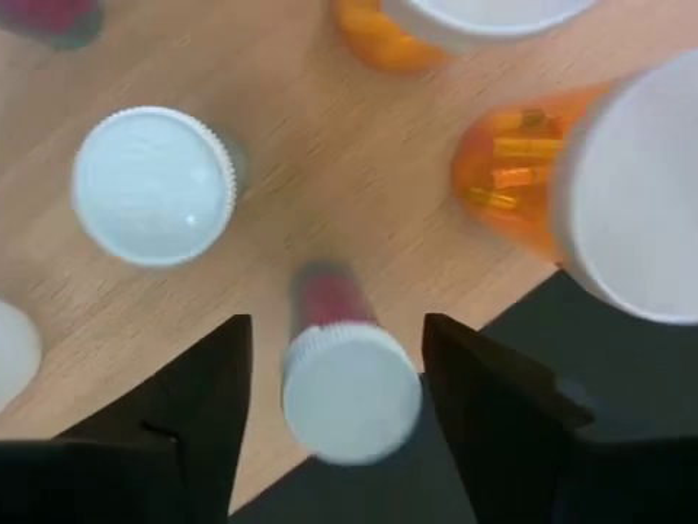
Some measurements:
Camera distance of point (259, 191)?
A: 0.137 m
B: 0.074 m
A

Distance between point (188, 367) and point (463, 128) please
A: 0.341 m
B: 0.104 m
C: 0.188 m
B

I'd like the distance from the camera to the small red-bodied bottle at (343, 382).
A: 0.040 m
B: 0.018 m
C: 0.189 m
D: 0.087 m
D

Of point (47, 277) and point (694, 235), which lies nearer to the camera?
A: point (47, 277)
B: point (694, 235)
B

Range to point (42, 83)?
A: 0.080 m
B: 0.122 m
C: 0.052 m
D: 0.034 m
B

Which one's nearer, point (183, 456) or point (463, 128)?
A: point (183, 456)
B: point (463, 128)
A

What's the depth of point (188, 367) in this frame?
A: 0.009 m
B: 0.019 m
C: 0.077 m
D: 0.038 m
C

